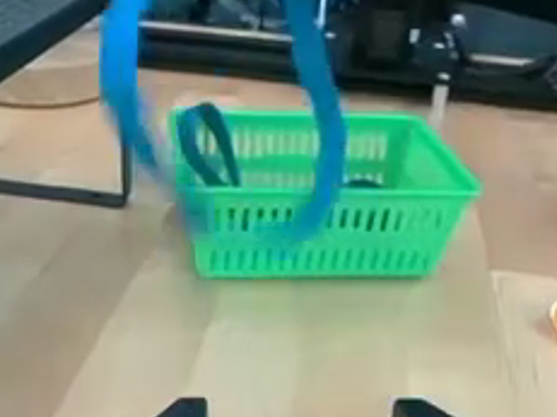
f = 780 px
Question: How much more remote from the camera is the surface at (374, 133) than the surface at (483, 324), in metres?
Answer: 0.129 m

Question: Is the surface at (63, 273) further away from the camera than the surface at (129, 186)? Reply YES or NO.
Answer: NO

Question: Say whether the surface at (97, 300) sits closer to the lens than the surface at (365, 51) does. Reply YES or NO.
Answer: YES

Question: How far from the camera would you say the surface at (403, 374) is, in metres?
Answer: 0.414 m

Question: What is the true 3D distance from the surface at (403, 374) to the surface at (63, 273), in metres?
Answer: 0.214 m

